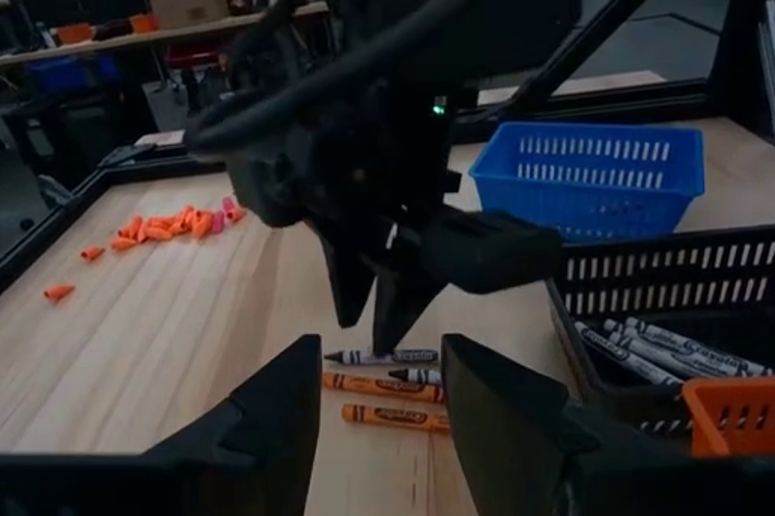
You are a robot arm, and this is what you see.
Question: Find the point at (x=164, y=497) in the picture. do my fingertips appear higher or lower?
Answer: In the picture, the fingertips appear higher than the point at (x=164, y=497).

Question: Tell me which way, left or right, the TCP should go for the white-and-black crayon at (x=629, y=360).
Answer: Should be right.

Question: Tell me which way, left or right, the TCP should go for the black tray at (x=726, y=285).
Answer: Should be right.

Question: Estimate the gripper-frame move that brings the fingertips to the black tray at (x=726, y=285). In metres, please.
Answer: Go 0.214 metres right, 0.048 metres down and 0.171 metres forward.

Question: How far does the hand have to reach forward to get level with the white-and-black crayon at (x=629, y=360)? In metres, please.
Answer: Looks like 0.136 metres.

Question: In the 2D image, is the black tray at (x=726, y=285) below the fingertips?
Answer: No.

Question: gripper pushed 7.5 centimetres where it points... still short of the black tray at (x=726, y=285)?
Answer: Yes

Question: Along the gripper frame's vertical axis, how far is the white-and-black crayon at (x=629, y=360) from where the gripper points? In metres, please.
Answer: Move the gripper 0.078 metres down.

